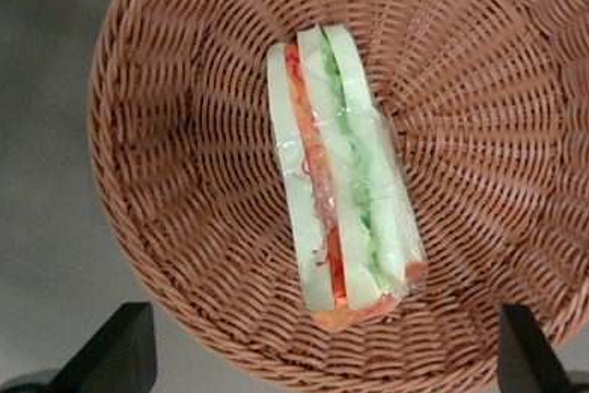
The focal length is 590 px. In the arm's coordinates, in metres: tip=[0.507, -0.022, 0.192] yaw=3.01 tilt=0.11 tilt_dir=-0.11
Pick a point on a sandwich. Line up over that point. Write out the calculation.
Sandwich: pixel (341, 185)
Going straight down, the gripper lands at: (366, 216)
Error right in the picture ≈ -0.012 m
Error up in the picture ≈ 0.010 m
Picture right, in the arm's axes = (cos(yaw), sin(yaw)) = (cos(3.01), sin(3.01)) = (-0.991, 0.131)
Picture up, in the arm's axes = (-sin(yaw), cos(yaw)) = (-0.131, -0.991)
Move = error right × picture right + error up × picture up = -0.012 × (-0.991, 0.131) + 0.010 × (-0.131, -0.991) = (0.011, -0.011) m
Goal = tip + move = (0.507, -0.022) + (0.011, -0.011) = (0.518, -0.033) m
Distance to move = √(0.011² + (-0.011)²) = 0.016 m
Already lined up (within 0.02 m)? 0.016 < 0.02, so yes
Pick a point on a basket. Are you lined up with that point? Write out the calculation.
Basket: pixel (552, 57)
Going straight down, the gripper lands at: (366, 216)
Error right in the picture ≈ 0.091 m
Error up in the picture ≈ 0.061 m
Picture right, in the arm's axes = (cos(yaw), sin(yaw)) = (cos(3.01), sin(3.01)) = (-0.991, 0.131)
Picture up, in the arm's axes = (-sin(yaw), cos(yaw)) = (-0.131, -0.991)
Move = error right × picture right + error up × picture up = 0.091 × (-0.991, 0.131) + 0.061 × (-0.131, -0.991) = (-0.098, -0.049) m
Goal = tip + move = (0.507, -0.022) + (-0.098, -0.049) = (0.409, -0.071) m
Distance to move = √((-0.098)² + (-0.049)²) = 0.110 m
Lined up (within 0.02 m)? 0.110 ≥ 0.02, so no
